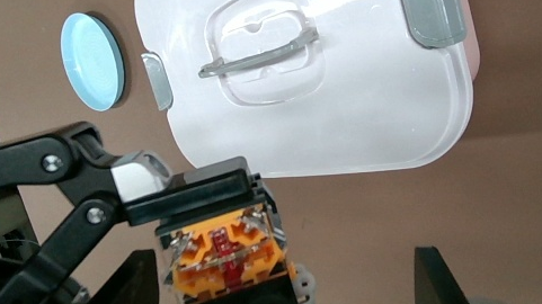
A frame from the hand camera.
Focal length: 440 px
I'm aiming for the orange switch @ column 224, row 251: left or right from here? -> Going by the photo, left.
